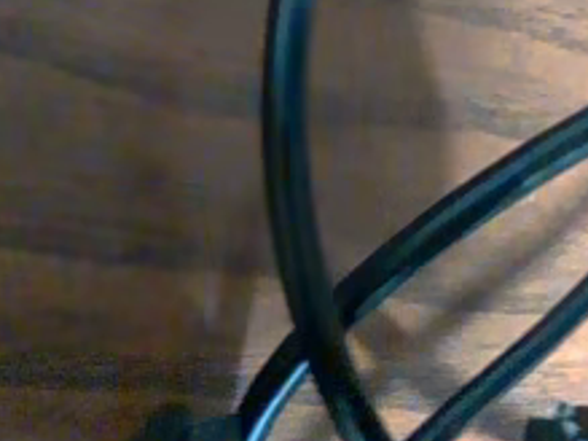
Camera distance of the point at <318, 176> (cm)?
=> 10.8 centimeters
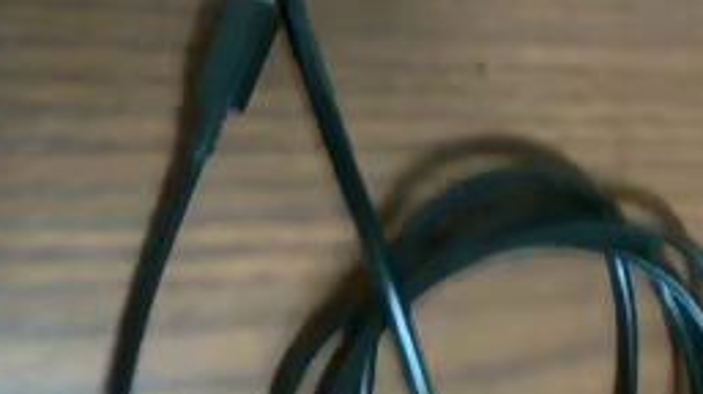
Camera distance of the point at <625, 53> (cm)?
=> 21.9 centimeters
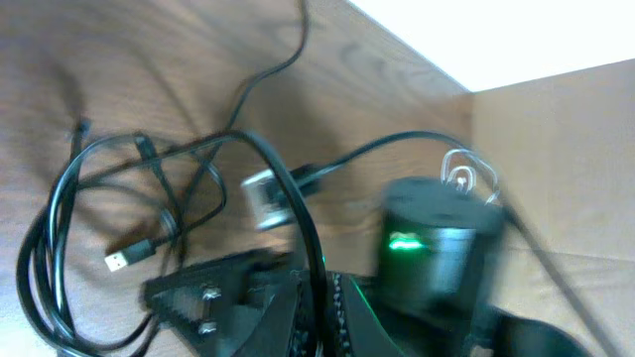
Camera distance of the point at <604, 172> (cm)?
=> 66.9 centimeters
